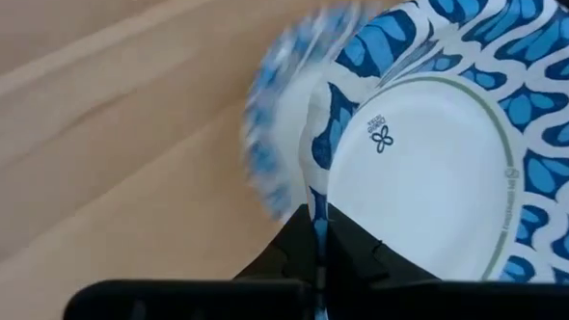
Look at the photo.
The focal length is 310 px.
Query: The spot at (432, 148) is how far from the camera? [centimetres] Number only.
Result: 16.0
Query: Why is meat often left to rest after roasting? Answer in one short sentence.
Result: Resting helps the meat keep more of its juices when it is cut.
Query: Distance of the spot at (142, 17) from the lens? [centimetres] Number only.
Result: 23.5
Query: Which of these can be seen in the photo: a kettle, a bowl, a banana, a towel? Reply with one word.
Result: Bowl
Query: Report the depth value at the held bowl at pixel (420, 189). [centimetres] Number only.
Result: 16.0
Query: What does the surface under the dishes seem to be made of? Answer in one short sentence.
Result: It seems to be made of light brown wood.
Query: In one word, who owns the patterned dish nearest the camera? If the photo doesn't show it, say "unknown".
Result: Unknown
